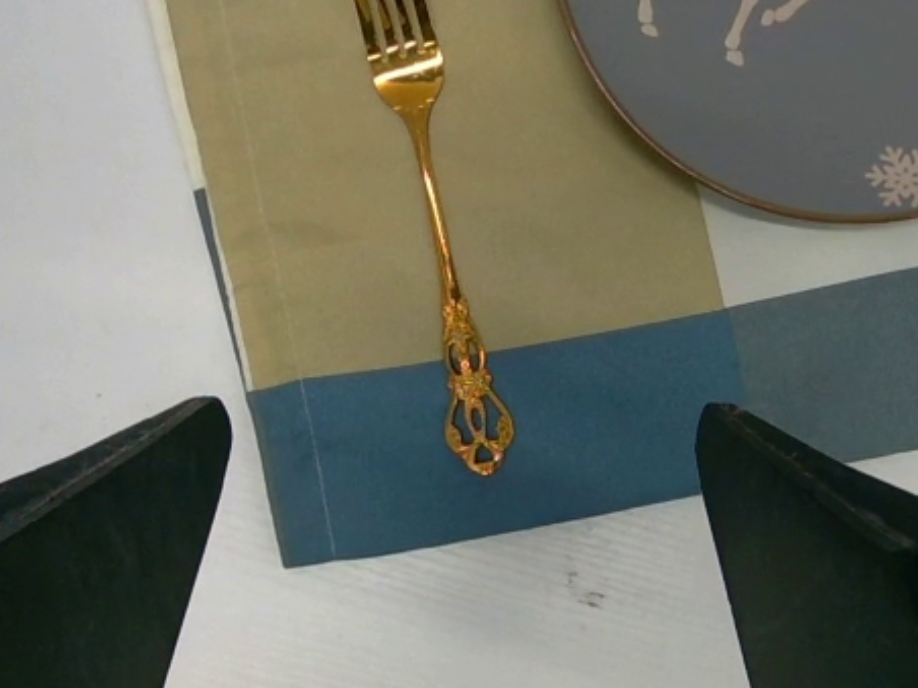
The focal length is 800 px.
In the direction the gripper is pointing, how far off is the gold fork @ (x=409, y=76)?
17.5 centimetres.
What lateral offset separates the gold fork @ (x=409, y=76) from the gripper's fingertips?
Left 2.6 centimetres.
